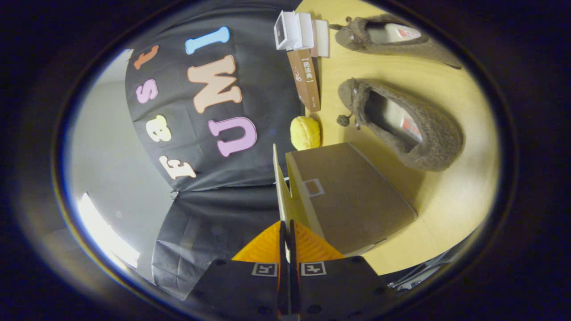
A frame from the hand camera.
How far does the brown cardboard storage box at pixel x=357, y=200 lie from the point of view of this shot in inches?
about 8 in
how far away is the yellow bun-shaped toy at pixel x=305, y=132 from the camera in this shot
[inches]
about 21 in
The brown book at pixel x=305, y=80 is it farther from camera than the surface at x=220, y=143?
nope
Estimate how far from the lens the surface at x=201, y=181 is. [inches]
about 47 in
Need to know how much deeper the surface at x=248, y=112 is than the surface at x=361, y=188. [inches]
about 25 in
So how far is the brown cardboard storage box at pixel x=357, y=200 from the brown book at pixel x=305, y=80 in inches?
about 17 in
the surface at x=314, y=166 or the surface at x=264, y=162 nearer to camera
the surface at x=314, y=166
